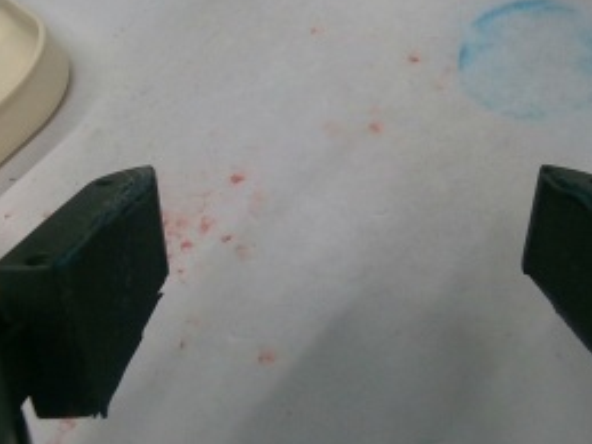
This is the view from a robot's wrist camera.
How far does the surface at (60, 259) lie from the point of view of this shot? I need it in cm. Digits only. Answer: 7.2
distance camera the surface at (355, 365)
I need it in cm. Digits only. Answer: 11.9
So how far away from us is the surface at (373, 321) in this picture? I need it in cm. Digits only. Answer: 12.3
